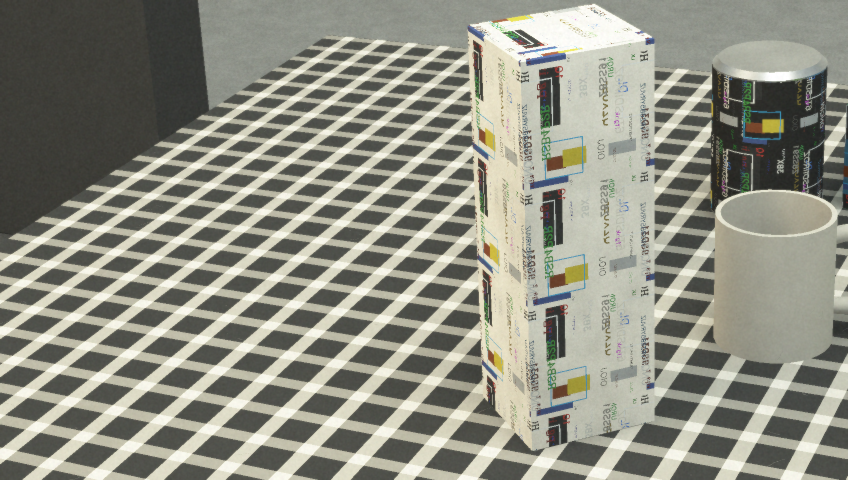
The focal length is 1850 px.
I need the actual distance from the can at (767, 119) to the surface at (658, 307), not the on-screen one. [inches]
6.0
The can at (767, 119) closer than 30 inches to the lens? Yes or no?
No
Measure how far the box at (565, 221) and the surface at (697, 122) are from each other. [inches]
19.9
